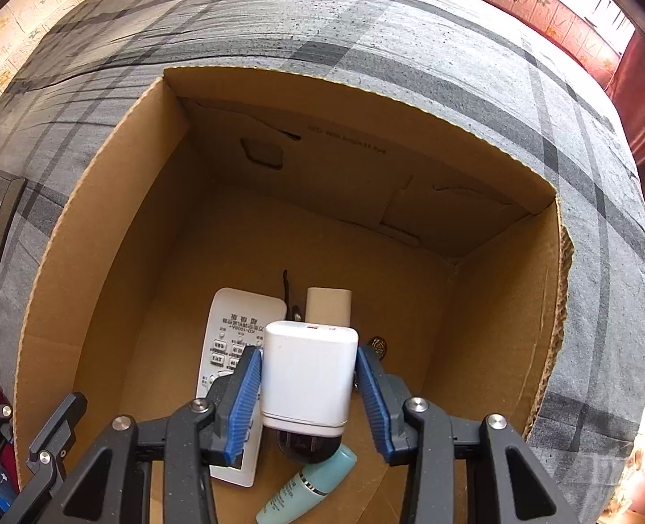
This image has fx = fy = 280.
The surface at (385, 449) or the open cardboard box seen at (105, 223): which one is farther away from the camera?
The open cardboard box seen at (105, 223).
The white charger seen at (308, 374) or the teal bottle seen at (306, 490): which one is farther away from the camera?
The teal bottle.
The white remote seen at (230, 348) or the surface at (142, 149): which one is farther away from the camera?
The white remote seen at (230, 348).
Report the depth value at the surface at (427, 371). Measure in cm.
17.4 centimetres.
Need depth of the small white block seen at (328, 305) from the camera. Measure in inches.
6.2 inches.
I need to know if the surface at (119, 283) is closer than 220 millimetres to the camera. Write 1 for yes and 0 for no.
1
